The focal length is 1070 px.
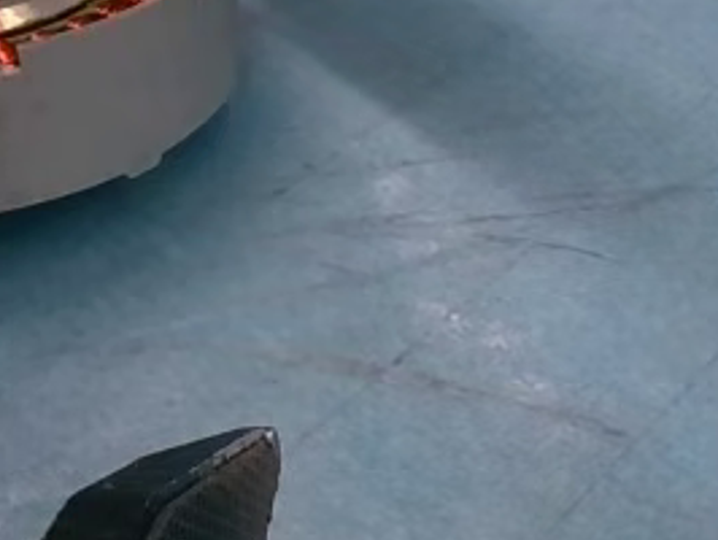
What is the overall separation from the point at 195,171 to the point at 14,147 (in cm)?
3.6

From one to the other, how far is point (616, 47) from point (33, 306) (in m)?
0.12

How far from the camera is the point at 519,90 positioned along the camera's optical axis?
0.663ft

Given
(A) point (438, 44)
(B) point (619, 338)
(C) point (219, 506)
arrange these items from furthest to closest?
(A) point (438, 44)
(B) point (619, 338)
(C) point (219, 506)

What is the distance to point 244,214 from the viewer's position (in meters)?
0.18

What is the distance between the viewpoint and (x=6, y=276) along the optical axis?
17.7 cm

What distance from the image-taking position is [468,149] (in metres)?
0.19

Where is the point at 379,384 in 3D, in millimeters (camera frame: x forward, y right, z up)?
(163, 3, -18)

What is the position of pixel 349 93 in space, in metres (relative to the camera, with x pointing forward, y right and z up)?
(0.202, -0.001, 0.032)

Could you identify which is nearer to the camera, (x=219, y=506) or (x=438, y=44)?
(x=219, y=506)

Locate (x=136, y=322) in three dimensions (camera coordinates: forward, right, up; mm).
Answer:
(171, -34, -8)

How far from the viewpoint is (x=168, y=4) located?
166 millimetres

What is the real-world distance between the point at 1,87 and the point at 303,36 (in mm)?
70

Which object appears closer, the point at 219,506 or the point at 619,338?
the point at 219,506

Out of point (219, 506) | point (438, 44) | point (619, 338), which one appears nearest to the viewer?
point (219, 506)

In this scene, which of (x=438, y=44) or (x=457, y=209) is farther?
(x=438, y=44)

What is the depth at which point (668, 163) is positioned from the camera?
0.625ft

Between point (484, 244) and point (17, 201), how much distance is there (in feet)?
0.24

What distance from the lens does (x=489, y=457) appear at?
0.507ft

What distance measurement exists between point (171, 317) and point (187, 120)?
0.03 metres

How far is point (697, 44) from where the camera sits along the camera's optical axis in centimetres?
21.0

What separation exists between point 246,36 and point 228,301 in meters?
0.06

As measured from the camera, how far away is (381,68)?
20.5 cm
